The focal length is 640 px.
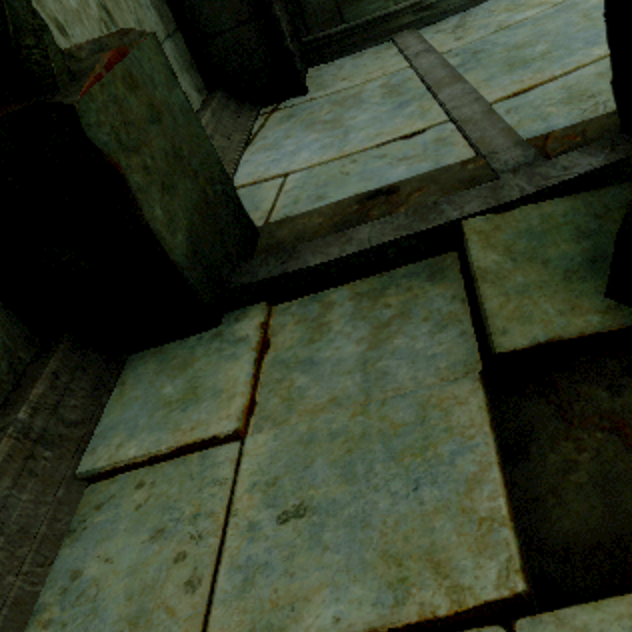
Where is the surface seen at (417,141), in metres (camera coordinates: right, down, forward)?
(0.62, -1.01, 3.87)

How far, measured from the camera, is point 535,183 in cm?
250

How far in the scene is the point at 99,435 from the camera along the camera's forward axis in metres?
2.42

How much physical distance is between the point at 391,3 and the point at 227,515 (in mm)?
5592

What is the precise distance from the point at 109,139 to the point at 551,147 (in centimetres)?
195

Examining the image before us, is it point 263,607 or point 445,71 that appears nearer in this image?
point 263,607

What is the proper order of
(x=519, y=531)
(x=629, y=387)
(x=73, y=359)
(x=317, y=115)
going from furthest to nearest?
(x=317, y=115) → (x=73, y=359) → (x=629, y=387) → (x=519, y=531)

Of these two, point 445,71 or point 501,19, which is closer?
point 445,71

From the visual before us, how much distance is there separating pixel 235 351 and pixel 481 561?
4.60 ft

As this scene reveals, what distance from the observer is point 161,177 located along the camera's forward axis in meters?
2.67

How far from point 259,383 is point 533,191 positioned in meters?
1.27

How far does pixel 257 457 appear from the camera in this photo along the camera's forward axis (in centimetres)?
197

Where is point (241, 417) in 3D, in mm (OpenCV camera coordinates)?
(-233, 345, 2179)

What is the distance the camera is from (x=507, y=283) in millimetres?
2085

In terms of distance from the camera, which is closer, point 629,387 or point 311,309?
point 629,387

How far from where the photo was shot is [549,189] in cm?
244

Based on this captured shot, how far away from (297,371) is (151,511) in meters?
0.67

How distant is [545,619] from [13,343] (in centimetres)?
222

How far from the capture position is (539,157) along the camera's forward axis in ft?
9.89

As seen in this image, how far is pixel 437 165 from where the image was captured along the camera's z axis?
3487mm

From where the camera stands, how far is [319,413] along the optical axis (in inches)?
82.1

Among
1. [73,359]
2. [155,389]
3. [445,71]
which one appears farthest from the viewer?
[445,71]

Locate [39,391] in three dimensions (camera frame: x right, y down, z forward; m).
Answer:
(-0.96, 0.29, 2.51)
